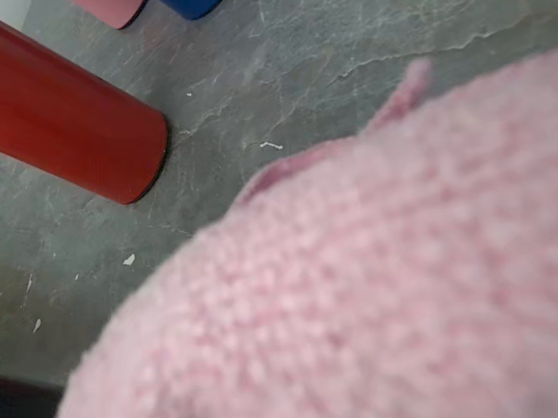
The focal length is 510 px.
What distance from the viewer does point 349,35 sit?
0.238m

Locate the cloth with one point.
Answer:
(439, 348)

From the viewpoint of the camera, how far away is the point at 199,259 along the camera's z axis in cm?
6.2

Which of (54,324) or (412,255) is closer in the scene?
(412,255)

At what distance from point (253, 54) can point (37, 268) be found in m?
0.247

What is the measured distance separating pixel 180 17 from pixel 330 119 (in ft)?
0.597

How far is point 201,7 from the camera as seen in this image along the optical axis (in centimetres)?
32.2

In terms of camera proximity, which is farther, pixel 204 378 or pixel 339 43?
pixel 339 43

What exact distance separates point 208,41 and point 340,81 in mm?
120

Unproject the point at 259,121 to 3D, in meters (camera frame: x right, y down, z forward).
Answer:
(-0.012, -0.043, 0.261)

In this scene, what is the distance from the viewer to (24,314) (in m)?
0.378

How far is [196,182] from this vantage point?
0.280 meters

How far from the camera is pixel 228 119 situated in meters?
0.280

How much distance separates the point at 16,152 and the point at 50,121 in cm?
2.6

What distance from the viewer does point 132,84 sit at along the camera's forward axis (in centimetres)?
37.5

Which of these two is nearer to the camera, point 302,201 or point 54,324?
point 302,201

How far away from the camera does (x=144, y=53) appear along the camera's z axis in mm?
375

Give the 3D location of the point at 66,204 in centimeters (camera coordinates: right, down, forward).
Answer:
(-17.3, -0.3, 38.7)
